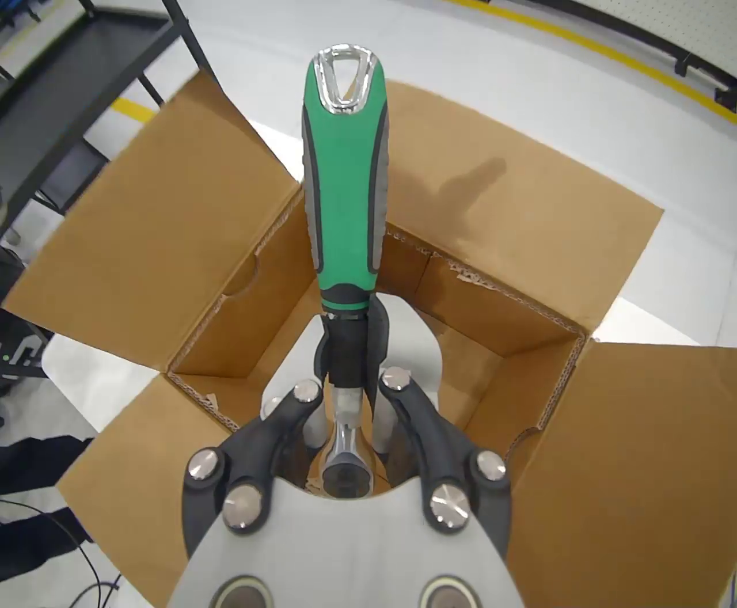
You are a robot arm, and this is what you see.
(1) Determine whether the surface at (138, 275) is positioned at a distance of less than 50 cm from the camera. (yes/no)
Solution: Yes.
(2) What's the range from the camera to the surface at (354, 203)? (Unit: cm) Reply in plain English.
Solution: Seen from the camera, the surface at (354, 203) lies at a depth of 9.3 cm.
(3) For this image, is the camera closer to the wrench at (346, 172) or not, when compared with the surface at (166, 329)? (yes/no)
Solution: Yes.
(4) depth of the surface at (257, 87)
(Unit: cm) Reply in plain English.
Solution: Looking through the camera, the surface at (257, 87) is about 125.1 cm away.
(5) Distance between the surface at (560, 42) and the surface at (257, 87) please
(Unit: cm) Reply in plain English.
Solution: The surface at (560, 42) and the surface at (257, 87) are 164.5 cm apart.
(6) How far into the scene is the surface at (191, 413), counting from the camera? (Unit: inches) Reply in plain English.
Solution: The surface at (191, 413) lies at roughly 9.0 in from the camera.
